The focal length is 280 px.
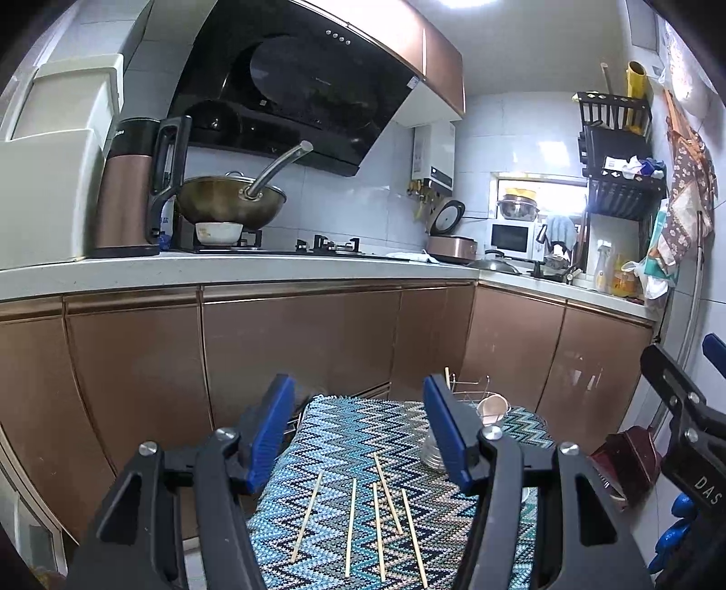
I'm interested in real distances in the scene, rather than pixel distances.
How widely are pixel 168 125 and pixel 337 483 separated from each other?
2.270 feet

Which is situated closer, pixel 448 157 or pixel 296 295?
pixel 296 295

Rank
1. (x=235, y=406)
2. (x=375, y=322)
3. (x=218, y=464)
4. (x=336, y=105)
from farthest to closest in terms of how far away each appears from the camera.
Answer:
(x=336, y=105)
(x=375, y=322)
(x=235, y=406)
(x=218, y=464)

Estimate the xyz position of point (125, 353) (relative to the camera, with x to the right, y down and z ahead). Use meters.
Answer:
(-0.387, 0.079, 0.335)

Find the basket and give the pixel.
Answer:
[480, 409]

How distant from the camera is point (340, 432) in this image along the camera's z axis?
1.758 feet

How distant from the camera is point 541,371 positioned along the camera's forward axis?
1.023 metres

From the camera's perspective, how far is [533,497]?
1.087 ft

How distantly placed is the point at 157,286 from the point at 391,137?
153.2 centimetres

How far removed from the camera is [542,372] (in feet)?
3.351

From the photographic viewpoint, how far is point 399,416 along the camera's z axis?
23.94 inches

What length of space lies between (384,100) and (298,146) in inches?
30.68

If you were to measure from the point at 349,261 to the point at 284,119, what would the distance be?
63.9 centimetres

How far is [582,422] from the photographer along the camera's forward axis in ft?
2.831

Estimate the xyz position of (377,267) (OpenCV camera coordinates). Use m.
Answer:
(0.047, -0.099, 0.715)

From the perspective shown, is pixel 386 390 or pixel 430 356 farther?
pixel 430 356

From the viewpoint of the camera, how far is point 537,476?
6.5 cm

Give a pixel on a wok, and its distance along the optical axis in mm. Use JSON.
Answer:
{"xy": [231, 202], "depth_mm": 575}

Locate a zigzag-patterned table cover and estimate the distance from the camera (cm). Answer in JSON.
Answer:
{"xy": [358, 436], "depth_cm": 52.8}

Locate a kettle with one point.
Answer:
(129, 191)

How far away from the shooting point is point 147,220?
0.362 meters
